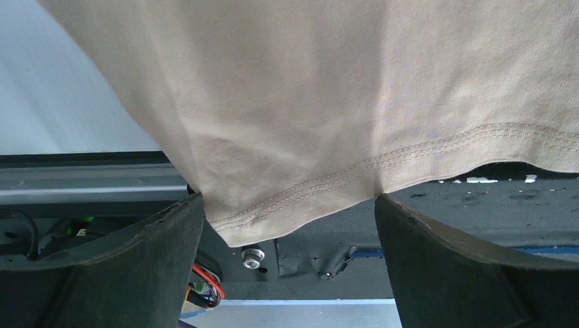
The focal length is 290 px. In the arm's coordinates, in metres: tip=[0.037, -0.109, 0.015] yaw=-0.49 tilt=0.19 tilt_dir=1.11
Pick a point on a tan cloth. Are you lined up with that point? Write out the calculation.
Tan cloth: pixel (312, 104)
Going straight down, the gripper lands at: (288, 198)
Error right in the image ≈ 0.010 m
Error up in the image ≈ 0.051 m
Image right, in the arm's axes = (cos(yaw), sin(yaw)) = (cos(-0.49), sin(-0.49)) = (0.882, -0.471)
Image up, in the arm's axes = (-sin(yaw), cos(yaw)) = (0.471, 0.882)
Move = error right · image right + error up · image up = 0.010 · (0.882, -0.471) + 0.051 · (0.471, 0.882) = (0.033, 0.040) m
Target = tip + move = (0.037, -0.109) + (0.033, 0.040) = (0.070, -0.069) m
Distance to move = √(0.033² + 0.040²) = 0.052 m
Lined up (within 0.02 m)? 0.052 ≥ 0.02, so no
